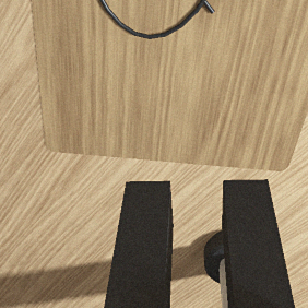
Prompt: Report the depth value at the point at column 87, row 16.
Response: From the viewpoint of this photo, the point at column 87, row 16 is 32.4 centimeters away.

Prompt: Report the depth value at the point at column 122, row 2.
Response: From the viewpoint of this photo, the point at column 122, row 2 is 31.5 centimeters away.

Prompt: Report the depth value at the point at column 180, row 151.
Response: From the viewpoint of this photo, the point at column 180, row 151 is 40.4 centimeters away.

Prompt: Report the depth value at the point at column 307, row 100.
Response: From the viewpoint of this photo, the point at column 307, row 100 is 35.9 centimeters away.

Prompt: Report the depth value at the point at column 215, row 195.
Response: From the viewpoint of this photo, the point at column 215, row 195 is 44.0 centimeters away.

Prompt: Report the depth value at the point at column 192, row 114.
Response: From the viewpoint of this photo, the point at column 192, row 114 is 37.6 centimeters away.

